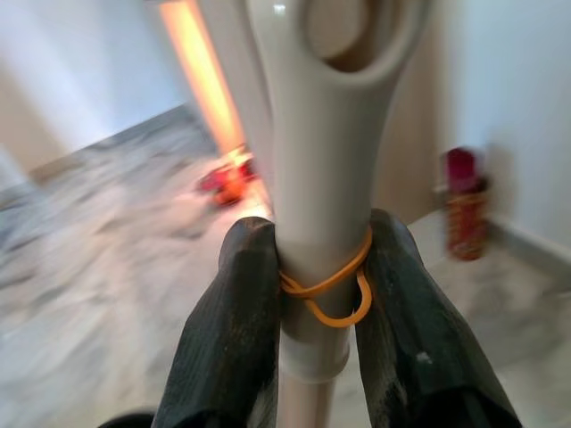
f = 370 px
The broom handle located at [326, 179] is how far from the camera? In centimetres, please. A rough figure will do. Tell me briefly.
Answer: From the viewpoint of this photo, the broom handle located at [326, 179] is 7 centimetres away.
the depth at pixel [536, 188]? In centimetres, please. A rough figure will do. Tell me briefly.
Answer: Measured from the camera, pixel [536, 188] is 82 centimetres away.
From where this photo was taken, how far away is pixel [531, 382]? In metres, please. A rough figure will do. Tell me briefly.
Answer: The distance between the lens and pixel [531, 382] is 0.78 metres.
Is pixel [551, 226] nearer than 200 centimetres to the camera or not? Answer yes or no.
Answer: yes
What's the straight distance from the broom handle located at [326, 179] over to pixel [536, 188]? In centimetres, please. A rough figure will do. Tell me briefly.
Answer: The Euclidean distance from the broom handle located at [326, 179] to pixel [536, 188] measures 94 centimetres.
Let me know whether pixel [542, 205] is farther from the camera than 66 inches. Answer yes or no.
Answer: no
